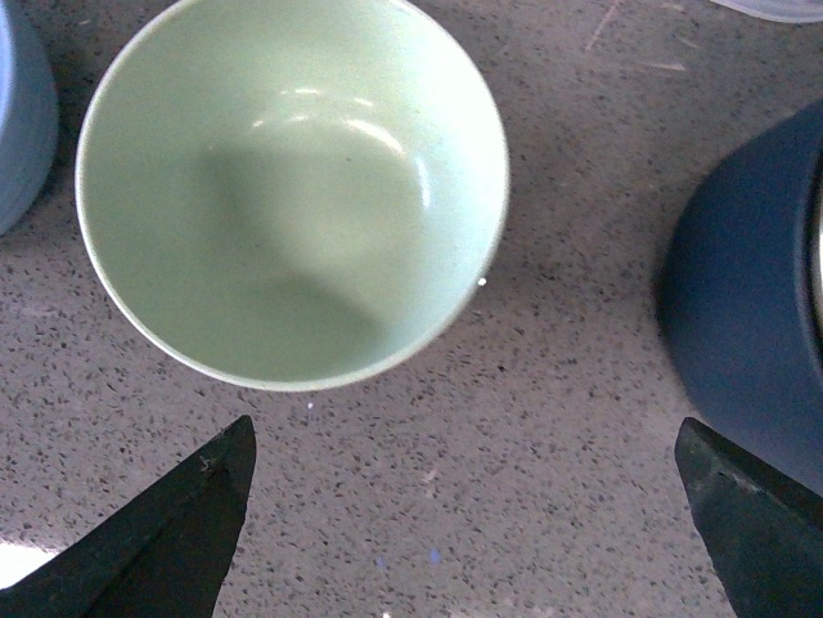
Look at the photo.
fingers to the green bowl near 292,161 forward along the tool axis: 139 mm
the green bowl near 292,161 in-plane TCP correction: 58 mm left, then 19 mm up
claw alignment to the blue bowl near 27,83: 136 mm left, then 52 mm up
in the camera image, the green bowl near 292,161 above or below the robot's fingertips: above
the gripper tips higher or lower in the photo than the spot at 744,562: higher
